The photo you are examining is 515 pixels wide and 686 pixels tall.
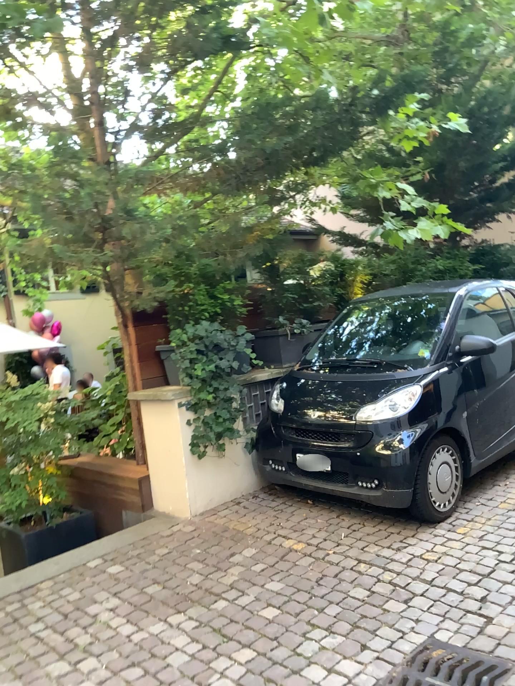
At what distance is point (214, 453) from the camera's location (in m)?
4.34

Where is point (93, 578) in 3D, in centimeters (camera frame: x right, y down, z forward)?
(-94, 141, 333)

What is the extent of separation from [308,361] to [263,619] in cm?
225

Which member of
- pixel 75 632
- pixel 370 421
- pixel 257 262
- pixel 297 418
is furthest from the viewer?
pixel 257 262

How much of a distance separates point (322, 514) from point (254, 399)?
1.20m

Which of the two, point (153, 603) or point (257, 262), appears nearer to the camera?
point (153, 603)

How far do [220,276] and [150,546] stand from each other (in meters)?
2.13

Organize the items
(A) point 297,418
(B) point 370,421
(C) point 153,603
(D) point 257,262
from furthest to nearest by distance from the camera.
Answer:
(D) point 257,262
(A) point 297,418
(B) point 370,421
(C) point 153,603

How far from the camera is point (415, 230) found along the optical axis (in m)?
4.55

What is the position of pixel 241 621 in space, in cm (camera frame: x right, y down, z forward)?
(-7, 136, 272)

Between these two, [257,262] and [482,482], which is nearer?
[482,482]

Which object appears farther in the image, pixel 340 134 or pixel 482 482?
pixel 340 134

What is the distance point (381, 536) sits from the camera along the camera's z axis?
3492mm

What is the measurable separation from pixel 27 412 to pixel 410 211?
11.3 ft

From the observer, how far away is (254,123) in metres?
4.11

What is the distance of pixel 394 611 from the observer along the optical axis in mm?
2686

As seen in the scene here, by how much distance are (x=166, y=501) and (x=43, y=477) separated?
1.04 metres

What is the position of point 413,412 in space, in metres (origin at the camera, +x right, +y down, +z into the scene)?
(1.00, 0.49, 3.65)

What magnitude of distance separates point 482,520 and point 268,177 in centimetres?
283

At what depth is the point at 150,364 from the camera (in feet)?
15.4

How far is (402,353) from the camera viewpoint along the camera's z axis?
415 cm

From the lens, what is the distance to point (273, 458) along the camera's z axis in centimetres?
432

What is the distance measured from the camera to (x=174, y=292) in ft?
14.5
